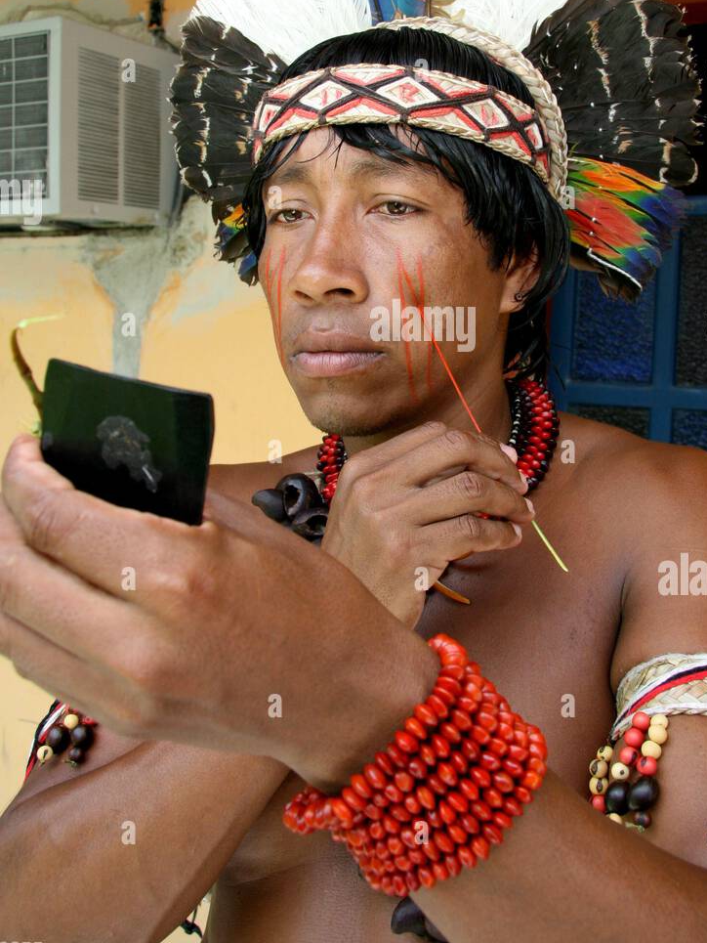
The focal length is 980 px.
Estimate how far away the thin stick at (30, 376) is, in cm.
80.9
